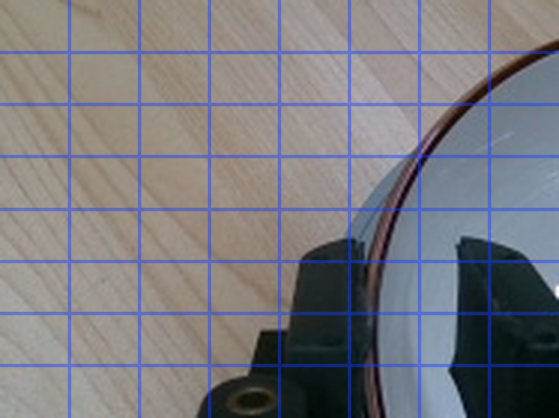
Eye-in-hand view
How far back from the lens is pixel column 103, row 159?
0.185 m, roughly.
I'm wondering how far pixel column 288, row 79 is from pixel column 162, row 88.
0.036 m or so.
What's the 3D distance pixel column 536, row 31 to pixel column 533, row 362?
The distance is about 0.151 m.
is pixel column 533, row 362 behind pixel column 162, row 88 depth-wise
Nope.
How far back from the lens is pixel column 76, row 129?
The depth is 0.190 m.
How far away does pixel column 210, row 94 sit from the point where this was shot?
Around 0.191 m.
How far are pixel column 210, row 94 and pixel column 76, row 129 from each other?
About 0.038 m, straight-line.
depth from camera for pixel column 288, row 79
It's roughly 0.191 m from the lens.
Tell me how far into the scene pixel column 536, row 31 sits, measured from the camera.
I'd estimate 0.192 m.
